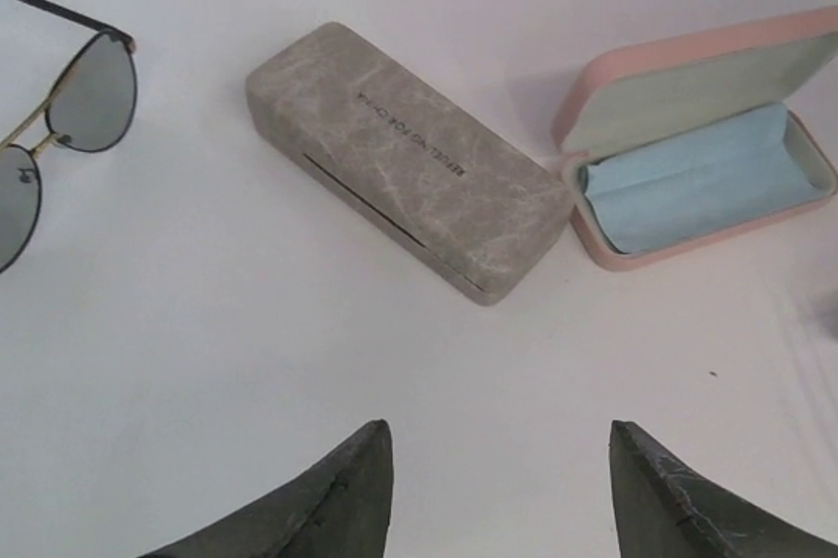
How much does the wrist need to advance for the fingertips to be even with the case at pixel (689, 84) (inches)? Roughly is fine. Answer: 9 in
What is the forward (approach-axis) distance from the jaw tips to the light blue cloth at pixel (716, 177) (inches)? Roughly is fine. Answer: 9 in
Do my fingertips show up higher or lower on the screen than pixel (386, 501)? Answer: higher
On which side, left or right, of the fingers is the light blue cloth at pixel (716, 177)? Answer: right
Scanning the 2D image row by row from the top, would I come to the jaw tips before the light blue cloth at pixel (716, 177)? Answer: no
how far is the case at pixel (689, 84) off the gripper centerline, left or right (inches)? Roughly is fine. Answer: right: 4 in
